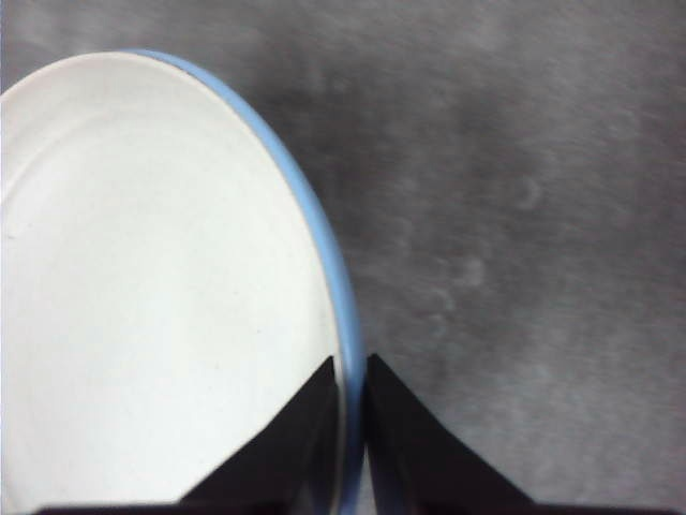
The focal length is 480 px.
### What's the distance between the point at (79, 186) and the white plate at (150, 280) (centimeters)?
about 4.6 cm

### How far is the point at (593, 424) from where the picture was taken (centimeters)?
about 19.8 cm

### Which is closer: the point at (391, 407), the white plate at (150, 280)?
the point at (391, 407)

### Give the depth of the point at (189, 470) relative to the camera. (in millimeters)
about 148 mm

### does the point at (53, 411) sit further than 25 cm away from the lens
no

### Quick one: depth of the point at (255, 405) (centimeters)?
about 13.4 cm

